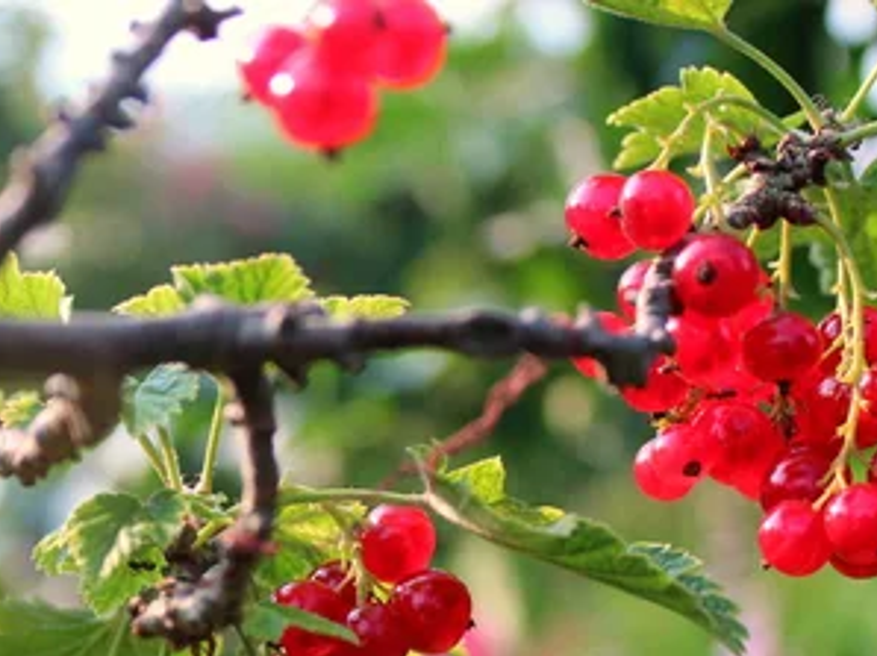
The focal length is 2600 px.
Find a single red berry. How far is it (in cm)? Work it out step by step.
Pixel: (322, 104)
Opposite edges: (275, 77), (372, 127)
Apparent span = √((372 − 275)² + (127 − 77)²) = 109 px
True span ≈ 1.1 cm
Depth = focal length × true span / apparent span = 2600 × 1.1 / 109 = 26.2 cm
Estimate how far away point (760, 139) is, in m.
0.27
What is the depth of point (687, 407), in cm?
26.9
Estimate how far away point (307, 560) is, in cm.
27.1
